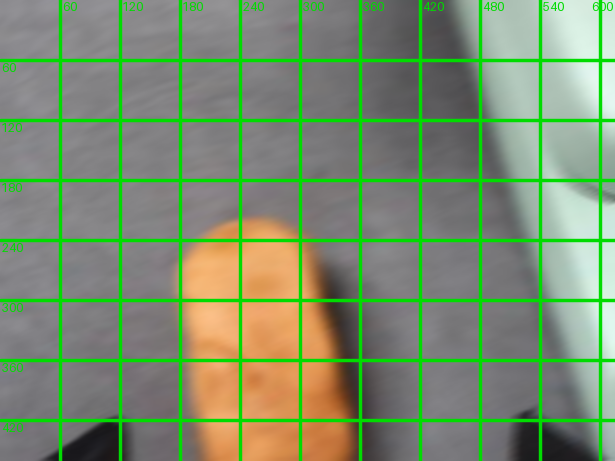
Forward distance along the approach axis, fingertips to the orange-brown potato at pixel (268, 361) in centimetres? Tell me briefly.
The orange-brown potato at pixel (268, 361) is 9.6 cm ahead.
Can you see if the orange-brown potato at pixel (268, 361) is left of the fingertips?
yes
